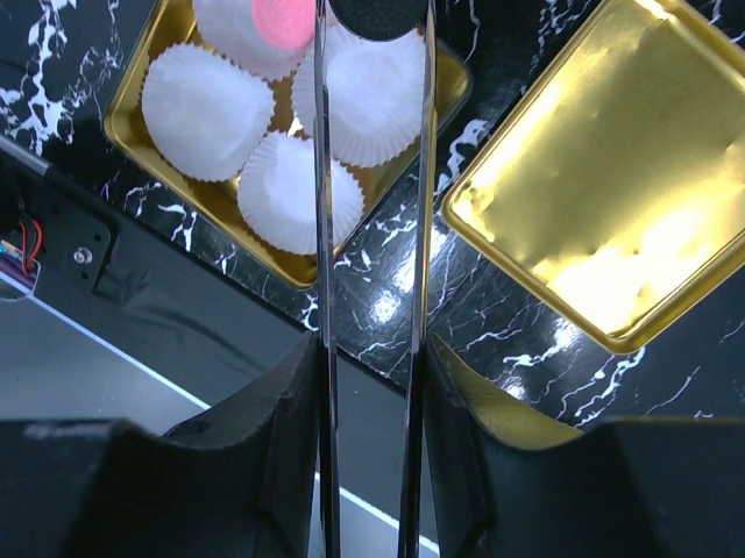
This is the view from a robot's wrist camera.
tool tip to the tray near (603, 194): 223 mm
